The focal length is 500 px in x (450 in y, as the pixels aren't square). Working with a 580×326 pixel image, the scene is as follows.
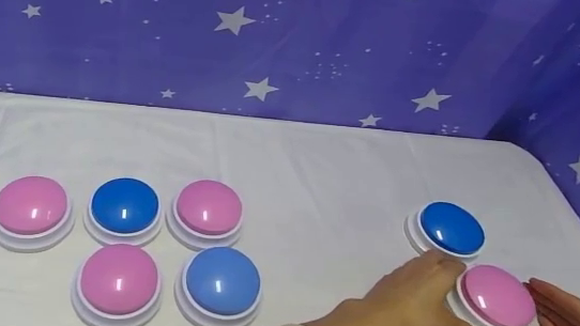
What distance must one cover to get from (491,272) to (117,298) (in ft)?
1.294

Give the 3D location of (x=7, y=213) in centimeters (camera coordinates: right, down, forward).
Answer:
(-28.2, 6.0, 47.5)

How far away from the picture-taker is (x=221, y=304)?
0.492m

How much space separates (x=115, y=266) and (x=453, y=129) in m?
0.551

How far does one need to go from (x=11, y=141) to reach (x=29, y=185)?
10.7 cm

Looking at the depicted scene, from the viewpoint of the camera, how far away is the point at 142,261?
48.0 cm

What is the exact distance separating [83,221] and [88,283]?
77 mm

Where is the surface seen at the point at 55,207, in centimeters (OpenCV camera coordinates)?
(-24.0, 5.4, 49.6)

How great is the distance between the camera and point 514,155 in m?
0.832

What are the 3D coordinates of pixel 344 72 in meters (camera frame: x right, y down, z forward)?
(0.070, -0.132, 0.671)

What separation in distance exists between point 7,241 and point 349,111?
18.88 inches

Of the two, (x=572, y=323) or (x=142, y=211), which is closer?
(x=142, y=211)

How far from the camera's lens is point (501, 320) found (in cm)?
57.7

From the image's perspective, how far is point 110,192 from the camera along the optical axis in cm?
52.5

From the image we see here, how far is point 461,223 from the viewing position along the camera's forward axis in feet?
2.161

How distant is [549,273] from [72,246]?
0.537 metres

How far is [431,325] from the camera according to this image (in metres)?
0.494

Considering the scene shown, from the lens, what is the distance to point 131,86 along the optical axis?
63.6 cm

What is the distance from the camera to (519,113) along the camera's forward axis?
0.901 meters
